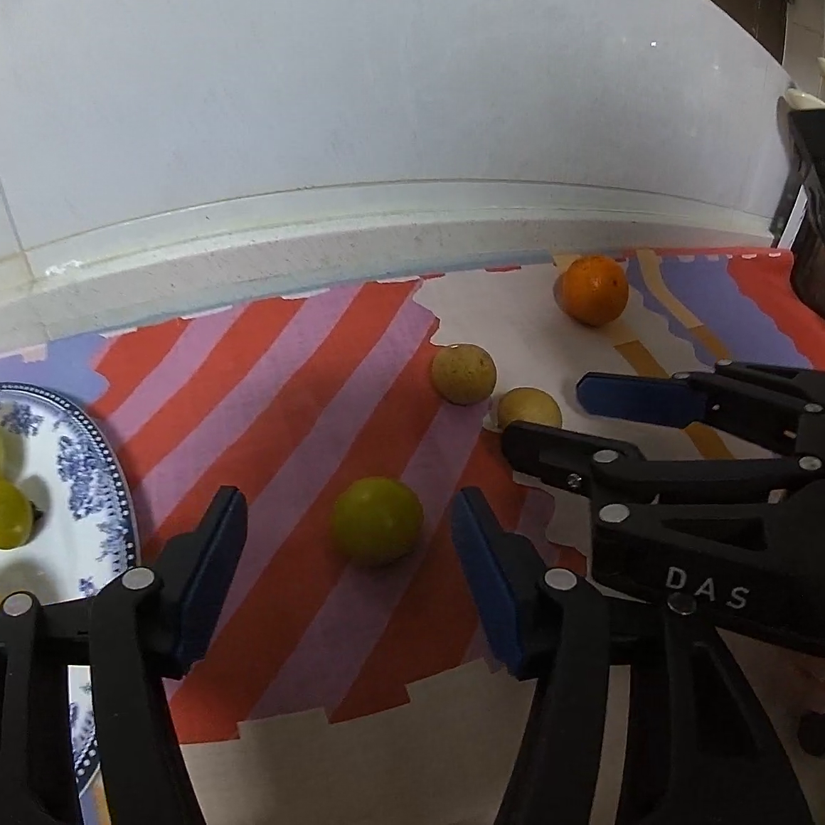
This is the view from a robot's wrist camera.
To get the small tan round fruit at (461, 370) over to the blue-and-white floral plate at (59, 457), would it have to go right or left in the image?
left

Quick check: is the small tan round fruit at (461, 370) less than 1 cm wide?
No.

